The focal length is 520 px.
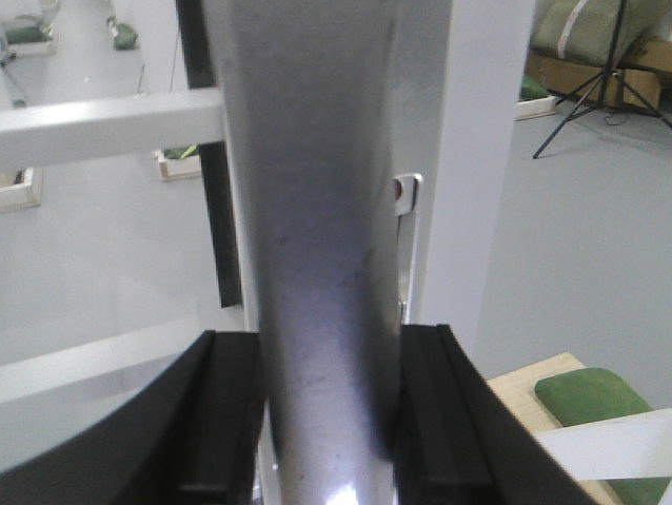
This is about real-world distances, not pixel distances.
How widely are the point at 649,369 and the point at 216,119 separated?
146.1cm

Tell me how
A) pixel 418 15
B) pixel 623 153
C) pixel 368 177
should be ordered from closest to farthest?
pixel 368 177, pixel 418 15, pixel 623 153

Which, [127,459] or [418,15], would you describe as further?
[418,15]

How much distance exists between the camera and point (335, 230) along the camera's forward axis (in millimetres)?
88

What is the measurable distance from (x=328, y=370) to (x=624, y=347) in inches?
61.75

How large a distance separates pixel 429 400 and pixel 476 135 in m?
0.17

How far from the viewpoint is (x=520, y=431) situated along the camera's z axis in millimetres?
83

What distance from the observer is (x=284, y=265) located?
9.0 centimetres

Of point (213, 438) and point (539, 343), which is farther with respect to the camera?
point (539, 343)

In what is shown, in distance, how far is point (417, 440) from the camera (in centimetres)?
8.2

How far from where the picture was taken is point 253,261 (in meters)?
0.09

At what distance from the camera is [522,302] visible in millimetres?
1618

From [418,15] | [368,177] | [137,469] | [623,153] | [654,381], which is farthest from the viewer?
[623,153]

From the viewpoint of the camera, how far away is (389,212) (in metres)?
0.09

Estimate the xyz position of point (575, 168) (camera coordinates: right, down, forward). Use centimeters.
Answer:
(109.6, -38.7, 242.4)

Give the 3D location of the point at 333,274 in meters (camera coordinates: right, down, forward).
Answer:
(0.000, 0.004, 0.091)

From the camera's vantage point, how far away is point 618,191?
87.31 inches

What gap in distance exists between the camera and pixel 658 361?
4.577 feet

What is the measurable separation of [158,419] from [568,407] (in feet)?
4.12

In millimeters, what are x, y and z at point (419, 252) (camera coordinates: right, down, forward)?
(42, 0, 262)

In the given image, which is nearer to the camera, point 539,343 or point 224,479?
point 224,479

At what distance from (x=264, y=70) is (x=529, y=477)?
6.7 cm

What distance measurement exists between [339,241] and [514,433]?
0.130 feet
